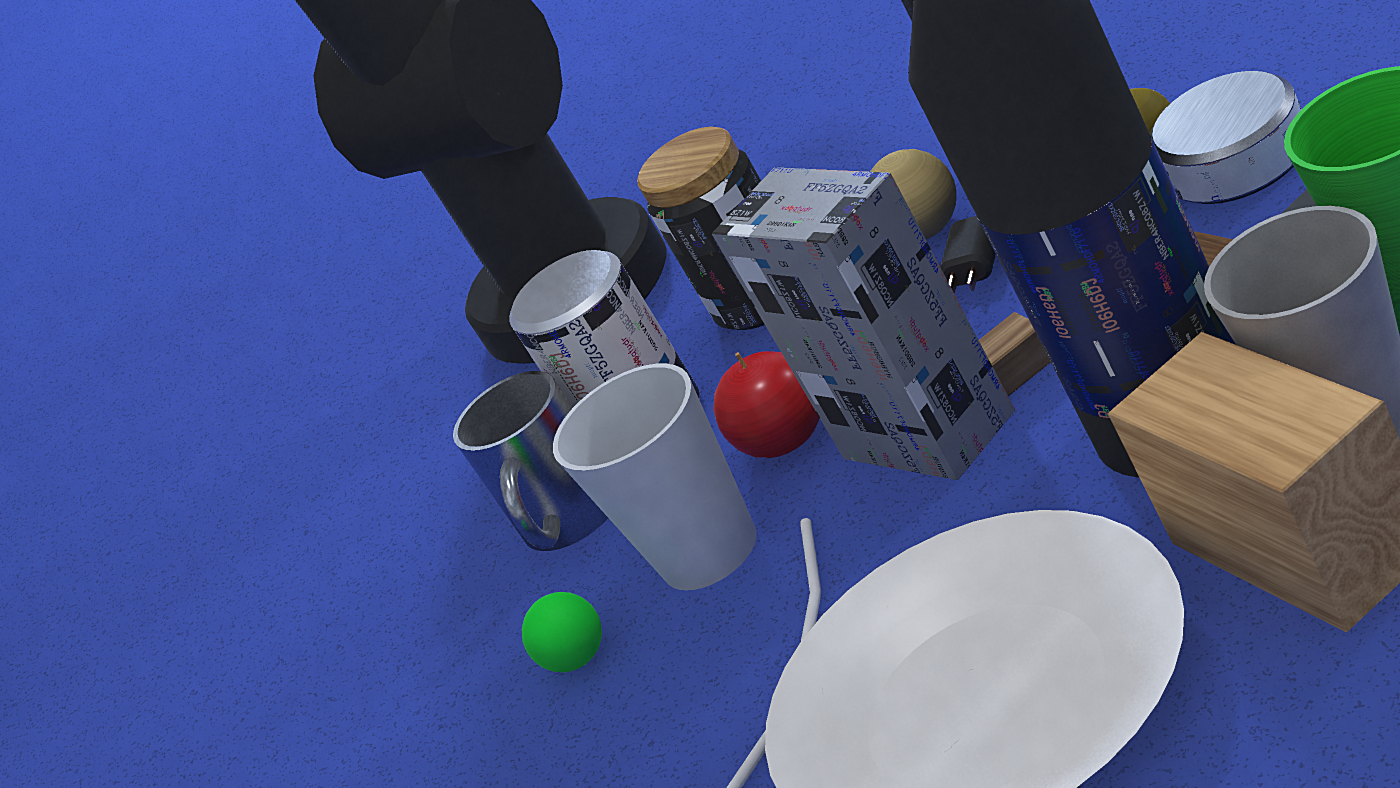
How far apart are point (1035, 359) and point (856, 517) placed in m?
0.130

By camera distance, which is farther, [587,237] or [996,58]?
[587,237]

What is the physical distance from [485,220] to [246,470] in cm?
27.1

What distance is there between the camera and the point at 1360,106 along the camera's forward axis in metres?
1.080

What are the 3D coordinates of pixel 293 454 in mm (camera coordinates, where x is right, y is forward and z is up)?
(-283, 1558, -42)

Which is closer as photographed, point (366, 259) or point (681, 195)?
point (681, 195)

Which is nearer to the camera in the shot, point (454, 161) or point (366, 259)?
point (454, 161)

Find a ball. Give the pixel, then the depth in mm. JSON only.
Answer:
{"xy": [561, 632], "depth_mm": 1177}

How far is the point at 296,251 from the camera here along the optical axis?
6.023 feet

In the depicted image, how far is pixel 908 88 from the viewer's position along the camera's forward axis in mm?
1541

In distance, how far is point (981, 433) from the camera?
117.8cm

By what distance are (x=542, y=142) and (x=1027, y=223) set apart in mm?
513

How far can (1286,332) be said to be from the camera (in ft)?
3.242

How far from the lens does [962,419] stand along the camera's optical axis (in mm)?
1168

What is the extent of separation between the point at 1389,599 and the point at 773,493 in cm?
38.1

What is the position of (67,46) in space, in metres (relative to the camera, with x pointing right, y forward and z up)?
(-0.749, 2.652, 0.411)

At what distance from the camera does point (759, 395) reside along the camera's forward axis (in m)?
1.233

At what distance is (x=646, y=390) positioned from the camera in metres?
1.212

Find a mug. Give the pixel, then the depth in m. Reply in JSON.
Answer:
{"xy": [527, 460], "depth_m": 1.268}
